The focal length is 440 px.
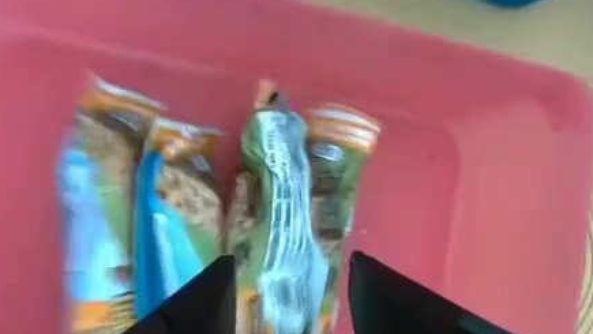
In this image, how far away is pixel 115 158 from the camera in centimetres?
15.9

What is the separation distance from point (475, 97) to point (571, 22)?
10.7 cm

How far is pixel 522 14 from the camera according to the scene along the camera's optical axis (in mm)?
249

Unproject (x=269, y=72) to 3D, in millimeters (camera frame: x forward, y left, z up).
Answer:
(195, 12, 41)

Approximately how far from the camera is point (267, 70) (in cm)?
19.3

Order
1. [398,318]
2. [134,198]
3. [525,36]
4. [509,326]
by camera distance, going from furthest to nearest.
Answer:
[525,36], [509,326], [134,198], [398,318]

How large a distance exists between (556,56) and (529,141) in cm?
9.1

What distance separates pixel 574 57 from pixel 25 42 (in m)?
0.273

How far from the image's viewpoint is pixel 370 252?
0.212 meters

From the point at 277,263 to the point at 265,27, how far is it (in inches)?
3.42

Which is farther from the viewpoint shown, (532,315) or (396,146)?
(396,146)

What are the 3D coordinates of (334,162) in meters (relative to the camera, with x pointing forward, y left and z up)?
(0.178, -0.014, 0.001)

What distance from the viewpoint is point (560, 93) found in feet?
0.573

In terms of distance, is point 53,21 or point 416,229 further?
point 416,229

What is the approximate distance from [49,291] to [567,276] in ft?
0.651

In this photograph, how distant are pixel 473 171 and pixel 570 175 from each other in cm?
4.9

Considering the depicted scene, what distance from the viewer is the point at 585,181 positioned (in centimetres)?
17.1

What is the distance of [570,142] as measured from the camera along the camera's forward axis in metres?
0.178

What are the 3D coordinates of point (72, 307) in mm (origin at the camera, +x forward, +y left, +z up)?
(143, 78, -49)

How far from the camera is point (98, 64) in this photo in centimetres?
18.0

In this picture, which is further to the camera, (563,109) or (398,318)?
(563,109)

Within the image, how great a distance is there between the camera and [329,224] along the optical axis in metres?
0.174

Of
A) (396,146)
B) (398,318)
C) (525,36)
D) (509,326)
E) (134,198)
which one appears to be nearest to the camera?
(398,318)
